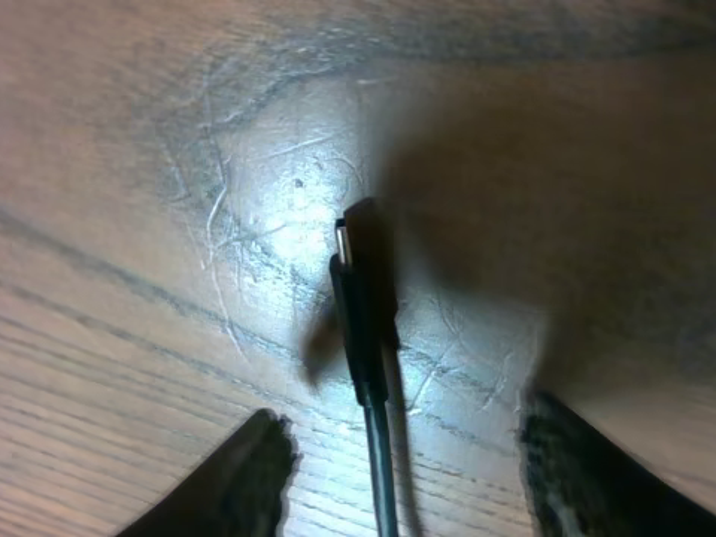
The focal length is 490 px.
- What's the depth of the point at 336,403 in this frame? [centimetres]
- 10.8 cm
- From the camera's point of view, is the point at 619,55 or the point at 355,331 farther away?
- the point at 355,331
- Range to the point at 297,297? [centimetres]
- 9.9 cm
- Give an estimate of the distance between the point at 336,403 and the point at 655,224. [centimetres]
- 7.3 cm
